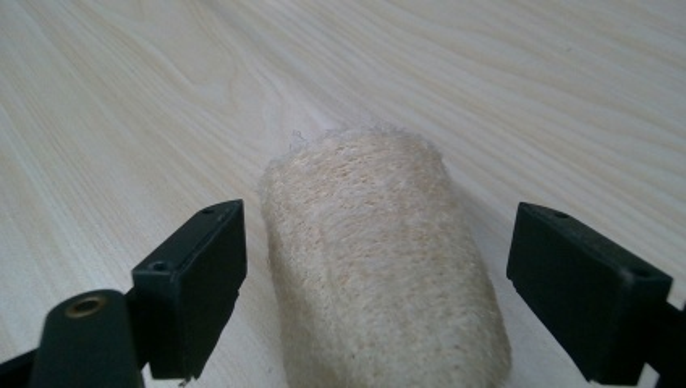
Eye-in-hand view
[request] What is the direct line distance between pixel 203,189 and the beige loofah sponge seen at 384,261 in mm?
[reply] 110
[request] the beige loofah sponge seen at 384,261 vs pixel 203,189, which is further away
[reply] pixel 203,189
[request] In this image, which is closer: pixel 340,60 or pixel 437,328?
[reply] pixel 437,328
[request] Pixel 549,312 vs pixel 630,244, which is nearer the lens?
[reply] pixel 549,312
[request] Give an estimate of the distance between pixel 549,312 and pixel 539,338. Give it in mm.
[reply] 61
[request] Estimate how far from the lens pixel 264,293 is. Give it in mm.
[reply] 141
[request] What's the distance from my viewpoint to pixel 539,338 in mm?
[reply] 129
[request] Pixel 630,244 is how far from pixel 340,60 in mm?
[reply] 162
